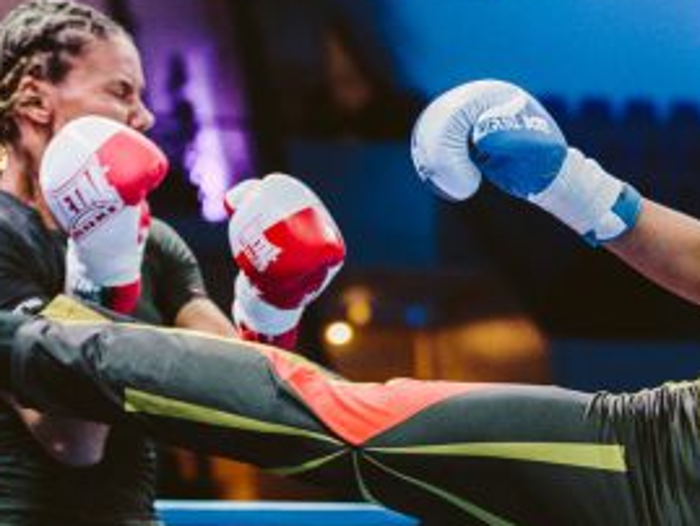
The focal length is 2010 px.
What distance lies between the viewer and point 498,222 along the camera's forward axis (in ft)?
32.1

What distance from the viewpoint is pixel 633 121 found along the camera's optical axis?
390 inches

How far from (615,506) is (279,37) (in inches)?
312

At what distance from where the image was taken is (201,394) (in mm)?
1890

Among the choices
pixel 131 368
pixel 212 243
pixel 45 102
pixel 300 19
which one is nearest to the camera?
pixel 131 368

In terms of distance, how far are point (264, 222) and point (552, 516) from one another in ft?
1.44

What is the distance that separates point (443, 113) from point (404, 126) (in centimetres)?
775

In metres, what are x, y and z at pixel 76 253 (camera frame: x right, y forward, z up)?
(-0.27, 2.04, 0.01)

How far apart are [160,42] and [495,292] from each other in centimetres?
194

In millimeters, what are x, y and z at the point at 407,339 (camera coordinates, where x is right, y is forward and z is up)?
(263, 9274, -353)

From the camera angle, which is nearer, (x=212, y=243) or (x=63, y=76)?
(x=63, y=76)

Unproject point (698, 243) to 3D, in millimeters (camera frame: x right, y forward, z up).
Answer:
(358, 2053, 20)

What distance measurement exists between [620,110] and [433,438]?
820 centimetres

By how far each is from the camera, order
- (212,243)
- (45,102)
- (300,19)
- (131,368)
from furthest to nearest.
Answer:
(300,19) > (212,243) > (45,102) > (131,368)

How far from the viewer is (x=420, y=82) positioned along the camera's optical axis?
9.95 meters

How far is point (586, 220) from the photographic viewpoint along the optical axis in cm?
204

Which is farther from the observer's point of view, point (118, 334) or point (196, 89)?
point (196, 89)

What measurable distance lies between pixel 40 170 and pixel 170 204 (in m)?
6.47

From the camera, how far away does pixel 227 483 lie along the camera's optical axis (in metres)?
8.09

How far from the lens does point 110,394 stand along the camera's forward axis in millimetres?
1881

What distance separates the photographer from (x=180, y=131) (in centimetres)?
873

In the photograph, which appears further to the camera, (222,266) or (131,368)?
(222,266)

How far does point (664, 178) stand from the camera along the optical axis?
9744 millimetres
